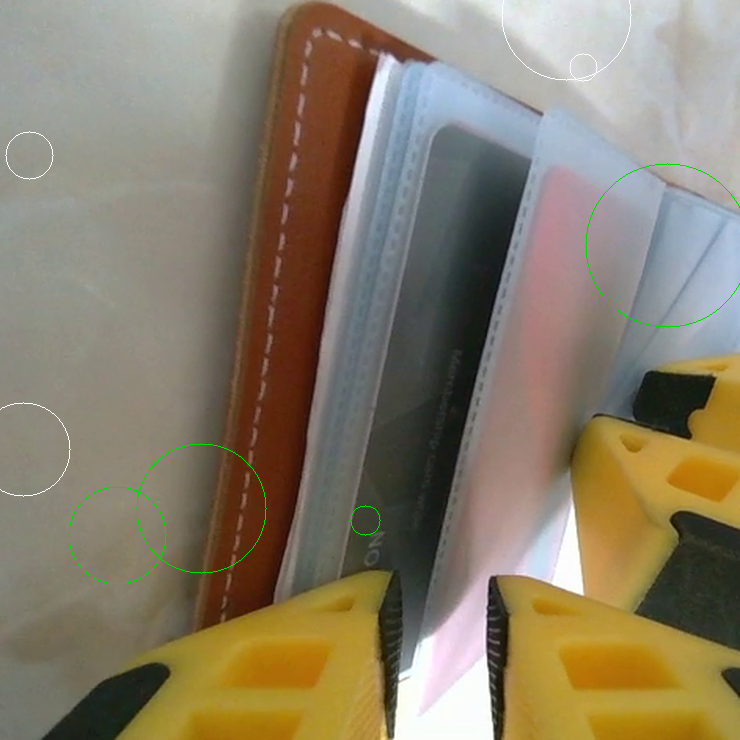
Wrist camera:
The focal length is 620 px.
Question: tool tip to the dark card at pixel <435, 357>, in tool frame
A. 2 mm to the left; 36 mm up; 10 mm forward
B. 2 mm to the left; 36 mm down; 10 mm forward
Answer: A. 2 mm to the left; 36 mm up; 10 mm forward

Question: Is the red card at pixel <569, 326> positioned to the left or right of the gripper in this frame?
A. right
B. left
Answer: A. right

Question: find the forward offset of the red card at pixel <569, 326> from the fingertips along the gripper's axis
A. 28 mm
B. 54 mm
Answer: A. 28 mm

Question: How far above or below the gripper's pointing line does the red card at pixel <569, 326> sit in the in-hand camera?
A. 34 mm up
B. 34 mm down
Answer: A. 34 mm up

